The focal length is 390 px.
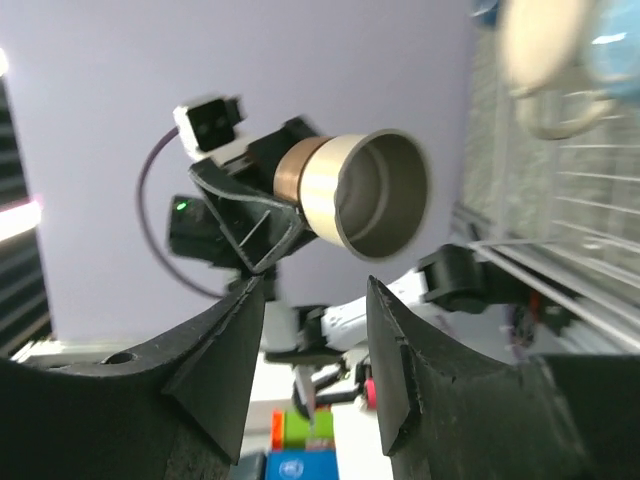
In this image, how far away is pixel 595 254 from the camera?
430 mm

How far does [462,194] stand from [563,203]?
12.34 inches

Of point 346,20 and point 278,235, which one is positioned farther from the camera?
point 346,20

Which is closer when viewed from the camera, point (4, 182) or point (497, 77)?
point (497, 77)

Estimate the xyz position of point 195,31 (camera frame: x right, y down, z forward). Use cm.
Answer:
(-23.7, -36.8, 69.4)

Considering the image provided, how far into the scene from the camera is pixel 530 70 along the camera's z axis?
279mm

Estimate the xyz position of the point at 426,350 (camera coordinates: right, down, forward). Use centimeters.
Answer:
(2.0, 2.3, 8.0)

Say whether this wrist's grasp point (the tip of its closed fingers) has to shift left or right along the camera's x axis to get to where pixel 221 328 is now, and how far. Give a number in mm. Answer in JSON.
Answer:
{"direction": "left", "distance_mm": 21}

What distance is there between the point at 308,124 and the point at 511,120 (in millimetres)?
394

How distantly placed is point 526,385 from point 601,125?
491 mm

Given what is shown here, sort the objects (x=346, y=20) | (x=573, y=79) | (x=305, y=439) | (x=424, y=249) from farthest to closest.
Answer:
(x=305, y=439) → (x=424, y=249) → (x=346, y=20) → (x=573, y=79)

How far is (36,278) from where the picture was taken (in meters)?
2.50

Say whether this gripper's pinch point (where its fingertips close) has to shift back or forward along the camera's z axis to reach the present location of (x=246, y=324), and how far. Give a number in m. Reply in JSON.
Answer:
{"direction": "back", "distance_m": 0.032}

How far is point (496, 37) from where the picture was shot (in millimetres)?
634

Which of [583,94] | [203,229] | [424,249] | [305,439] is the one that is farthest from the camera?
[305,439]

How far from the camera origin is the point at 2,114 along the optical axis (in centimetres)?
224.4

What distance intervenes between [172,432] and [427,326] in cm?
6.0

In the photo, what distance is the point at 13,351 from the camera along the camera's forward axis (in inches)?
90.74

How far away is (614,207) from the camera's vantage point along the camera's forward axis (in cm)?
39.9

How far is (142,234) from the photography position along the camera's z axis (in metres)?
0.80

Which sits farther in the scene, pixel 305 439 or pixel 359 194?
pixel 305 439

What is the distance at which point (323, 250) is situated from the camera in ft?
2.72

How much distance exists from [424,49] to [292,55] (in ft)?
0.80

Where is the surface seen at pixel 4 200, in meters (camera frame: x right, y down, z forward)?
(-1.887, -0.219, 2.263)

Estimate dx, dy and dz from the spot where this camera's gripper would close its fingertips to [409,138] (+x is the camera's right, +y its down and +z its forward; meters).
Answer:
(0.054, -0.078, 0.084)

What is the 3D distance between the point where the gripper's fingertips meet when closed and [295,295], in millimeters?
718

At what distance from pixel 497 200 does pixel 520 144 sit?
105 millimetres
